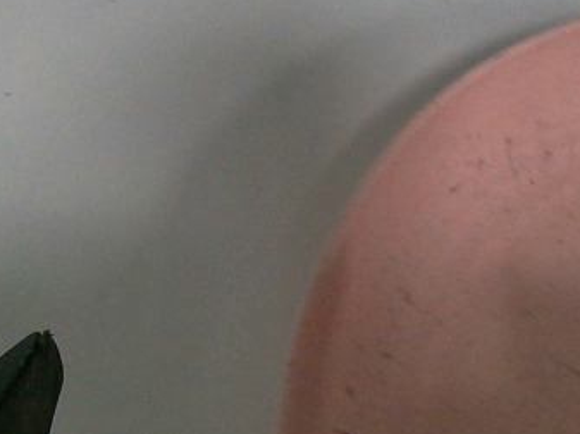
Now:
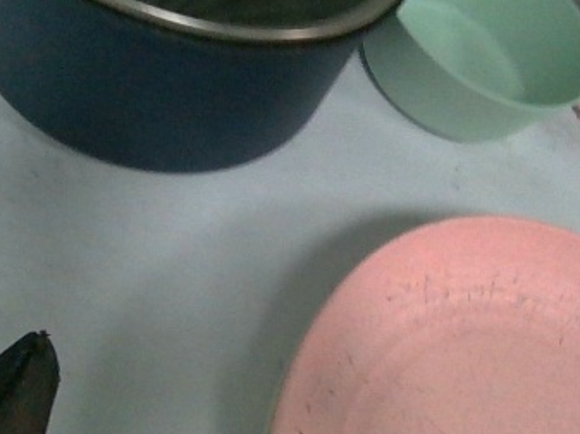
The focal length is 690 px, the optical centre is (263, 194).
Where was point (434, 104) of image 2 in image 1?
out of view
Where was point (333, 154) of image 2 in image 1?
out of view
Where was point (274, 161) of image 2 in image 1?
out of view
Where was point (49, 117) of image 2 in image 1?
out of view
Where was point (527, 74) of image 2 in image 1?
out of view
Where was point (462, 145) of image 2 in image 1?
out of view
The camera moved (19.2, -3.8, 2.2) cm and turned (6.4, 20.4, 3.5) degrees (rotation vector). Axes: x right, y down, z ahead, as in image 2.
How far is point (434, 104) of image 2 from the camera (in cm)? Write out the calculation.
In image 1: out of view, so can't triangulate
Depth ≈ 31.5 cm
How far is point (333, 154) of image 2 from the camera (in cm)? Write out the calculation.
In image 1: out of view, so can't triangulate
Depth ≈ 30.7 cm
